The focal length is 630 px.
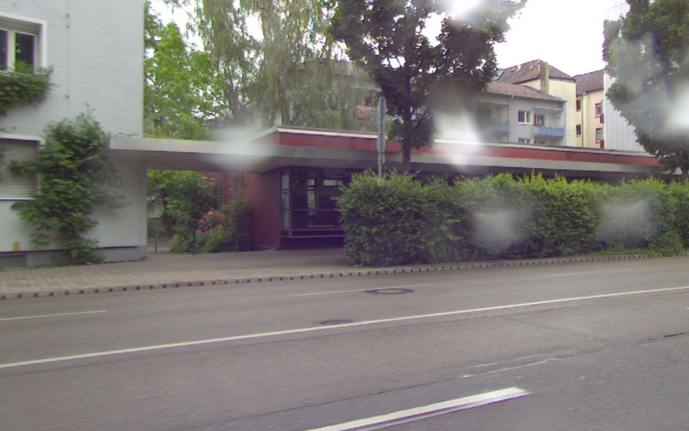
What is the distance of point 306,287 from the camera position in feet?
36.5

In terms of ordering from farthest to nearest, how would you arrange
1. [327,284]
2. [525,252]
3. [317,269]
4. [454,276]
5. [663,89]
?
[663,89] > [525,252] > [317,269] > [454,276] > [327,284]

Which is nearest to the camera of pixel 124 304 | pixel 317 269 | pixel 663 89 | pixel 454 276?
pixel 124 304

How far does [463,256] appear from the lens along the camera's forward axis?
1741 centimetres

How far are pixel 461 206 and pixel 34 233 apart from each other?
35.2 feet

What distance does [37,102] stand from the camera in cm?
1544

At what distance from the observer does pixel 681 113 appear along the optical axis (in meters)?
24.4

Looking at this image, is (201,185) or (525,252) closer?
(525,252)

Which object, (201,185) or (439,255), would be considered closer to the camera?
(439,255)

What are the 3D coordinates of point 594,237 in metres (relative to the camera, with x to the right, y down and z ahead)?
(8.42, 0.70, 20.81)

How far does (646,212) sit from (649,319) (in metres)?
14.7

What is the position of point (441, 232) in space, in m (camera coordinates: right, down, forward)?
(2.59, 0.44, 16.67)

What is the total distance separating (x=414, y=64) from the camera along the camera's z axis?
1742cm

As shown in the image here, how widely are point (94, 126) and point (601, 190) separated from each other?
15292mm

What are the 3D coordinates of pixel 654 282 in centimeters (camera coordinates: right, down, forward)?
(549, 114, 1096)

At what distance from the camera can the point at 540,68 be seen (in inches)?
2691

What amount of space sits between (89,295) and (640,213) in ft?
57.4

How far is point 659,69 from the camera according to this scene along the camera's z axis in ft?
78.6

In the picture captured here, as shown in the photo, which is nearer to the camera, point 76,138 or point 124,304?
point 124,304

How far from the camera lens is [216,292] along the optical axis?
1077cm

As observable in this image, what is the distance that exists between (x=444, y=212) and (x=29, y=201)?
10523 millimetres

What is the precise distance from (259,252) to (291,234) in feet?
8.12

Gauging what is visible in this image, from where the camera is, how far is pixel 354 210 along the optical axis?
628 inches
